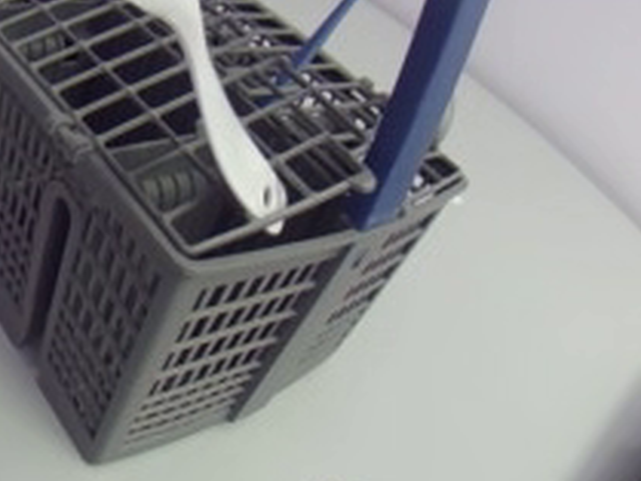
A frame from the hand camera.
Relative to the camera, the spot at 16,154 sits at a depth of 8.8 in.
The camera is separated from the spot at 219,314 by 8.1 in.
By my estimate, the spot at 29,4 is 10.0 in from the camera.
The photo places the spot at 501,209 at a depth of 21.9 in.
Between the spot at 130,393 and the spot at 565,234, the more distant from the lens is the spot at 565,234.
The spot at 7,280 appears at a camera distance of 10.1 in.
In the real scene, the spot at 7,280 and the spot at 501,209 are separated by 16.0 in, point to point.
